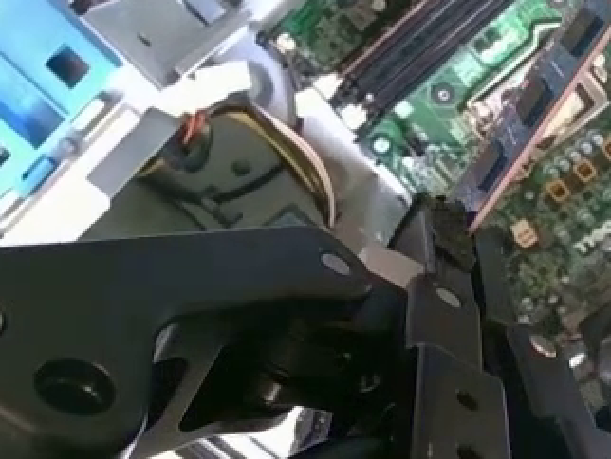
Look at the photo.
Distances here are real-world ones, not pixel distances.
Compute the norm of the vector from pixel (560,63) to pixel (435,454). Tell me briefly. As the crow flies, pixel (560,63) to pixel (435,454) is 11.6 centimeters.
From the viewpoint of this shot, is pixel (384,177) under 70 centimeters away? Yep.
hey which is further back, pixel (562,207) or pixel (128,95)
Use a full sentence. Of pixel (562,207) and pixel (128,95), the more remote from the camera is pixel (562,207).
